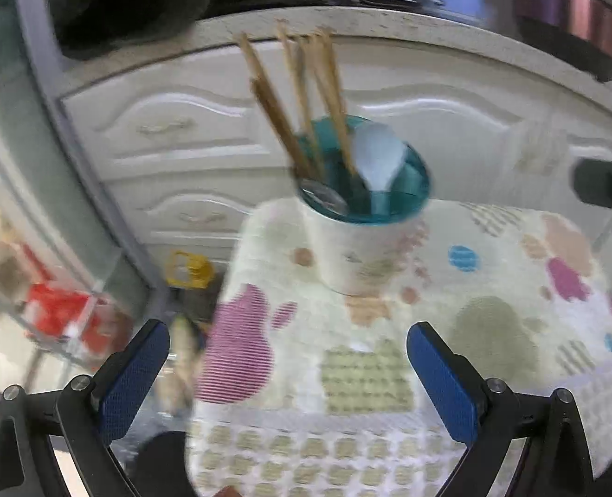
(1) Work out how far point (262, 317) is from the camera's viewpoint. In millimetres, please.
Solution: 276 millimetres.
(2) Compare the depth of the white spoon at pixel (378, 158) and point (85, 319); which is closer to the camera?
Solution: The white spoon at pixel (378, 158).
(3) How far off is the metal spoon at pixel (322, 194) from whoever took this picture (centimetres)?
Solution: 21.5 centimetres.
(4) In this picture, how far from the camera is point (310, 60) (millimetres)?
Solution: 337 millimetres.
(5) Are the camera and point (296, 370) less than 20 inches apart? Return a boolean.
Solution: True
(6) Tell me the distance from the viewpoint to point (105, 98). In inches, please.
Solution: 13.8 inches.
